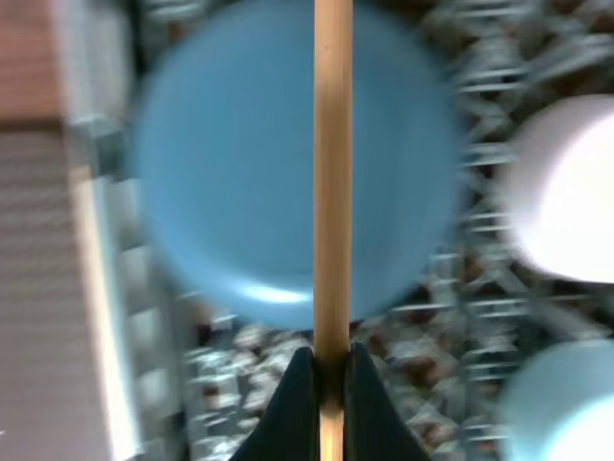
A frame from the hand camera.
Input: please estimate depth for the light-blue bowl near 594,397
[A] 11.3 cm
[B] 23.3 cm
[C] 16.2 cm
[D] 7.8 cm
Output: [B] 23.3 cm
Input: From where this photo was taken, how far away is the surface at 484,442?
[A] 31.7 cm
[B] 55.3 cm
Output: [A] 31.7 cm
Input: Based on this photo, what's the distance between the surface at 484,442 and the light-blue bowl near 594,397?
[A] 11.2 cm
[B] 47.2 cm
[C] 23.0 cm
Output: [A] 11.2 cm
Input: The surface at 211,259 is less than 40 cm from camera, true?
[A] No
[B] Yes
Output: [B] Yes
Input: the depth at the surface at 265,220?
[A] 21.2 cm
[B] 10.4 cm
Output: [A] 21.2 cm
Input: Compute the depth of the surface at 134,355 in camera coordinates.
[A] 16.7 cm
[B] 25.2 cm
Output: [B] 25.2 cm
